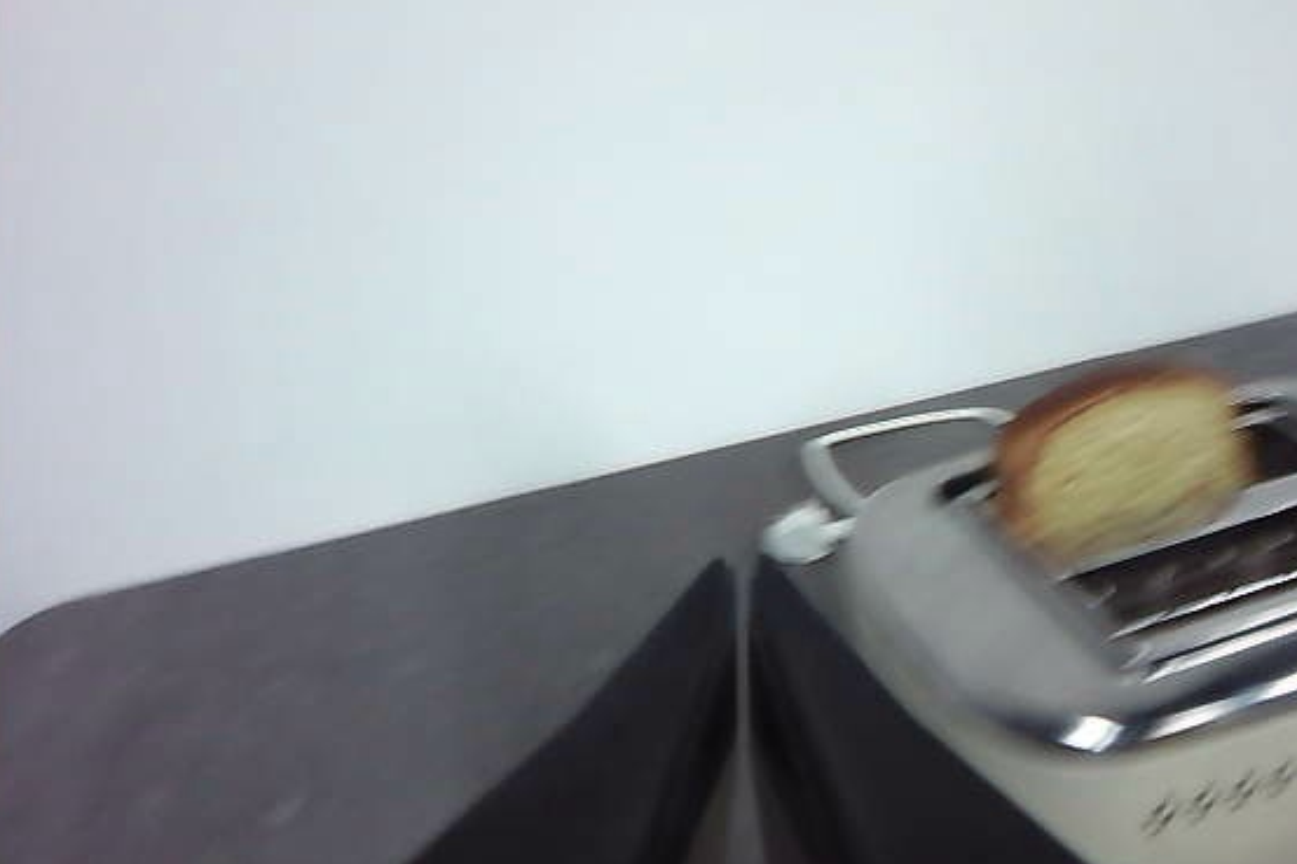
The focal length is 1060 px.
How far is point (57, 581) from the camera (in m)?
0.712
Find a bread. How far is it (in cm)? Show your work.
Pixel: (1129, 457)
Opposite edges: (997, 494), (1230, 424)
Size in the image = √((1230 - 997)² + (494 - 424)²) = 243 px
Actual size ≈ 9.4 cm
Distance = focal length · actual size / size in the image = 1060 · 9.4 / 243 = 41.0 cm
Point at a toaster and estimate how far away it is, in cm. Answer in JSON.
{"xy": [1232, 698], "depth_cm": 30.7}
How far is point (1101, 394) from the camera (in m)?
0.386
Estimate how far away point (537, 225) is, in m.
0.724
